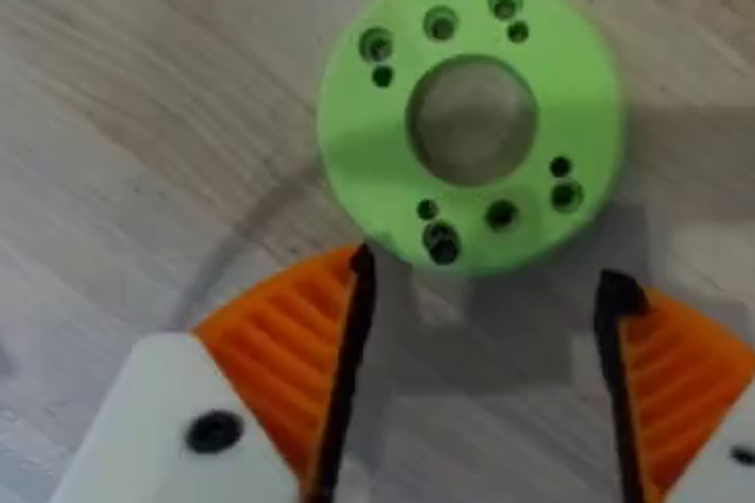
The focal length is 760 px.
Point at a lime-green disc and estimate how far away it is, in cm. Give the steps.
Pixel: (465, 11)
Endpoints: (318, 120), (624, 120)
Apparent size = 624 - 318 = 306 px
Physical size ≈ 8.6 cm
Distance = focal length * physical size / apparent size = 760 * 8.6 / 306 = 21.4 cm
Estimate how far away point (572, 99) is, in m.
0.212
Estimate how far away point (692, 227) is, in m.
0.234
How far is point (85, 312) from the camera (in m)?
0.237
